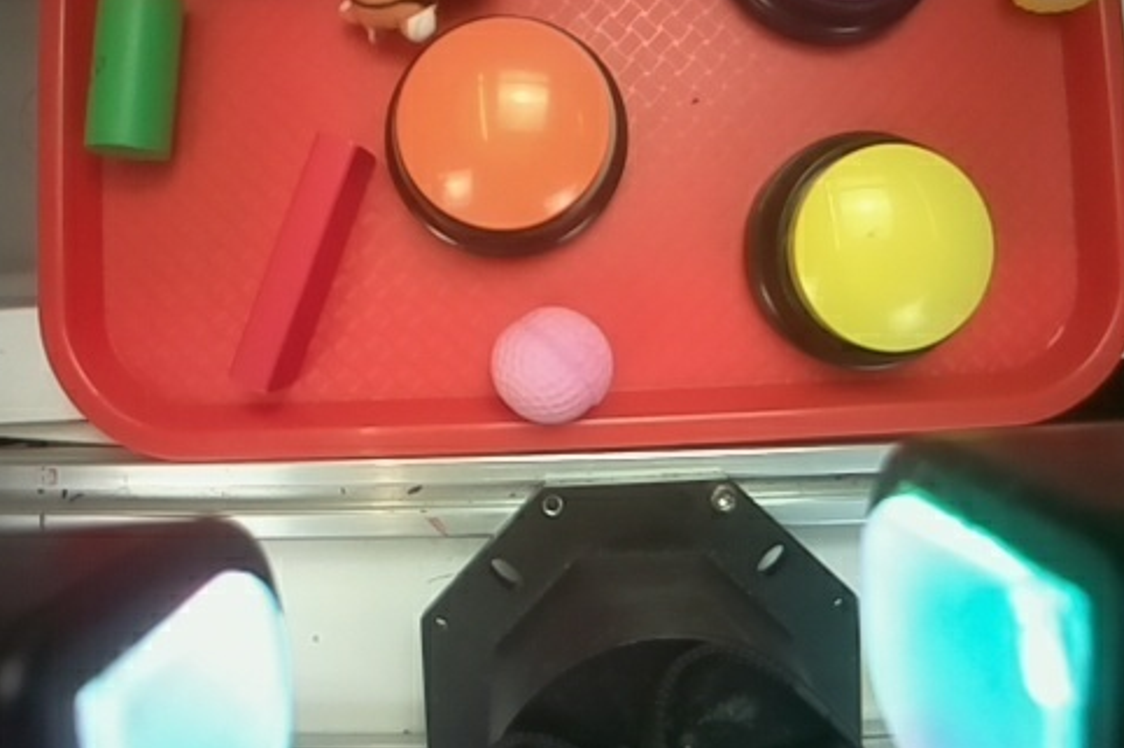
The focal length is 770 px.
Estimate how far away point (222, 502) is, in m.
0.282
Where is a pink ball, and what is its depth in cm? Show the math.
Position in the image: (556, 364)
Endpoints: (506, 402), (598, 329)
Size in the image = √((598 - 506)² + (402 - 329)²) = 117 px
Physical size ≈ 4.0 cm
Distance from the camera = focal length × physical size / size in the image = 770 × 4.0 / 117 = 26.3 cm
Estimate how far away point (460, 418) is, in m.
0.278
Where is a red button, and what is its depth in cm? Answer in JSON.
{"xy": [504, 120], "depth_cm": 25.5}
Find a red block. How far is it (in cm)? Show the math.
Position in the image: (306, 264)
Endpoints: (271, 260), (332, 282)
Size in the image = √((332 - 271)² + (282 - 260)²) = 65 px
Physical size ≈ 2.3 cm
Distance from the camera = focal length × physical size / size in the image = 770 × 2.3 / 65 = 27.2 cm
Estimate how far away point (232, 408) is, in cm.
28.3
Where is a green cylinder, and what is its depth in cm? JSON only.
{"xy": [136, 64], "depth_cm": 26.9}
